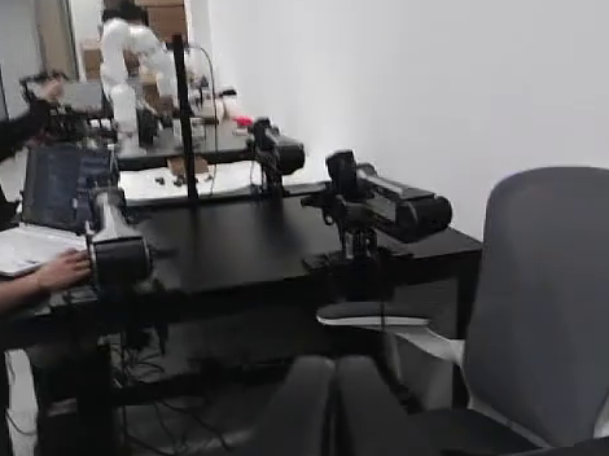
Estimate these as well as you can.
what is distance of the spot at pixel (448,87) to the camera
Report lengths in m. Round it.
1.6 metres
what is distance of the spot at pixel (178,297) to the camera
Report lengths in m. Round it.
1.3 metres
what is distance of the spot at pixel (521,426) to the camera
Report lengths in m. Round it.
1.3 metres
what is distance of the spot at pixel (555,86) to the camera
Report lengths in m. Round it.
1.2 metres
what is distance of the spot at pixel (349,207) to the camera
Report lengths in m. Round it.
1.4 metres
